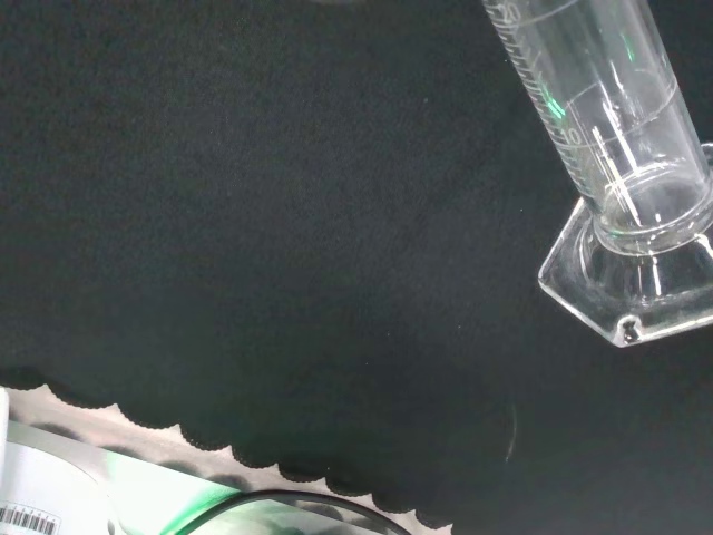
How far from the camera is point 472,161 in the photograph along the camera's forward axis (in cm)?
32.1

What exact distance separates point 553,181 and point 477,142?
46mm

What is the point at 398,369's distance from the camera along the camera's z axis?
1.283 ft

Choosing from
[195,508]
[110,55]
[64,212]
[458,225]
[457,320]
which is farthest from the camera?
[195,508]

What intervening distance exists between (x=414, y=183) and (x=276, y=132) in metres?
0.070

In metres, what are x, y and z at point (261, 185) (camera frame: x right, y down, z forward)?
(-0.046, -0.039, 0.316)

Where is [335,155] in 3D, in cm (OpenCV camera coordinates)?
(-1.1, -5.2, 31.1)

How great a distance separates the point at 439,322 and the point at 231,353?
11.5 centimetres

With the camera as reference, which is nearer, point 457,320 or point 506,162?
point 506,162

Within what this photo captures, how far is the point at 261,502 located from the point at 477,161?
0.249 m

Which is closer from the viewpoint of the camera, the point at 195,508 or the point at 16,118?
the point at 16,118

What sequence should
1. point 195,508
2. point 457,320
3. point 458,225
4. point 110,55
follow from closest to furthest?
point 110,55 < point 458,225 < point 457,320 < point 195,508

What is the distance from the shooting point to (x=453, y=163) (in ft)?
1.050

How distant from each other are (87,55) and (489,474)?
0.345 meters

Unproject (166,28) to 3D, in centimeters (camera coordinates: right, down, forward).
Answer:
(-7.7, -9.5, 27.2)

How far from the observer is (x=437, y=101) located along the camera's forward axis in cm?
30.2

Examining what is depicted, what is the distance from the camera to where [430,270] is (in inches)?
13.94

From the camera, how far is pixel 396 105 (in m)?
0.301

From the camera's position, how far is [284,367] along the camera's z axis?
0.380 metres

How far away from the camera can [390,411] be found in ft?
1.345

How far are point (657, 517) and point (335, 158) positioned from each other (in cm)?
37.6

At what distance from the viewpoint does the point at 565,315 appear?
0.382 meters

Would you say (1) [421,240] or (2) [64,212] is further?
(1) [421,240]
